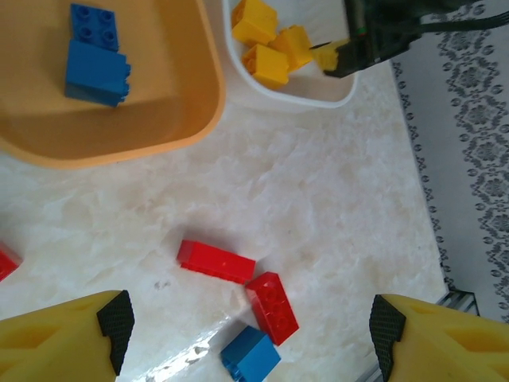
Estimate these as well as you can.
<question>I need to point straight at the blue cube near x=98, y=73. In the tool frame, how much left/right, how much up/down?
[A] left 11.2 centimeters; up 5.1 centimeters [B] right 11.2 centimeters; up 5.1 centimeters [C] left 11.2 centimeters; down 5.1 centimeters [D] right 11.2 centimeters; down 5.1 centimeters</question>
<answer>[A]</answer>
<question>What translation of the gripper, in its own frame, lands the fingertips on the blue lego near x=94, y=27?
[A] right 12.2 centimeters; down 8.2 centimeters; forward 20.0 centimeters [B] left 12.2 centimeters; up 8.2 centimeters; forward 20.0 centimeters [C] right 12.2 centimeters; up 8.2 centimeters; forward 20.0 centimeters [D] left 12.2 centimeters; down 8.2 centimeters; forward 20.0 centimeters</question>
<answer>[B]</answer>
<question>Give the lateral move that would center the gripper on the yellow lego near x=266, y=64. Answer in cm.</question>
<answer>right 1.4 centimeters</answer>
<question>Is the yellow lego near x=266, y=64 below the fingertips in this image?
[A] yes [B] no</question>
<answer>[B]</answer>
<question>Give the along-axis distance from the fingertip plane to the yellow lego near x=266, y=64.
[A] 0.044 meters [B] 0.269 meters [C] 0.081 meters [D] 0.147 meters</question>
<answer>[B]</answer>
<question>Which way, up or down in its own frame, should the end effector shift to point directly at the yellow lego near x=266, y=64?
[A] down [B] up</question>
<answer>[B]</answer>
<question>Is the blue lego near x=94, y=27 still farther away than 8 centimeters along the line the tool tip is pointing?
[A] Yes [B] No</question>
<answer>[A]</answer>
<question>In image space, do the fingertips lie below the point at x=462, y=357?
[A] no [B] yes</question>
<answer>[A]</answer>
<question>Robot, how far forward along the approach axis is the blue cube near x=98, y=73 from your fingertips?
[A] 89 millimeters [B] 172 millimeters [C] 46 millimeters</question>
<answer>[B]</answer>
